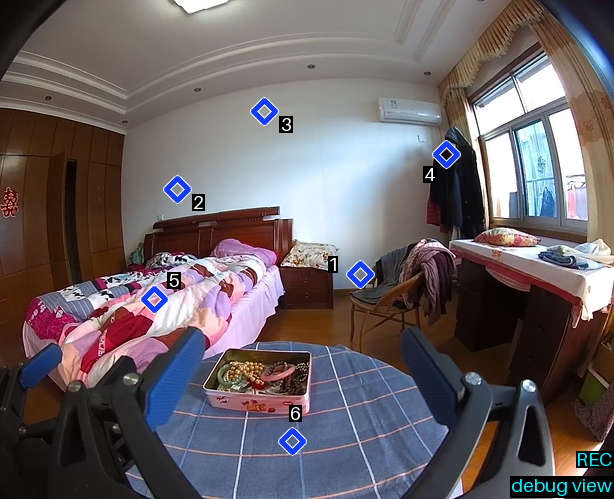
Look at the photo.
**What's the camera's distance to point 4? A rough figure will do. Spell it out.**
one hundred eighty centimetres

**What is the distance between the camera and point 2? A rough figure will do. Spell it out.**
two hundred seventy-three centimetres

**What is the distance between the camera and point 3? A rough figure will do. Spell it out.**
two hundred forty-seven centimetres

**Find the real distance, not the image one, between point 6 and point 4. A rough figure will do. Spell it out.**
two hundred forty-nine centimetres

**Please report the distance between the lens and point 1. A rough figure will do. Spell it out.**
two hundred sixty-five centimetres

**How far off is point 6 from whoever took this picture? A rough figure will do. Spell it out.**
twenty-nine centimetres

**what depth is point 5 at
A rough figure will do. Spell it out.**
ninety-nine centimetres

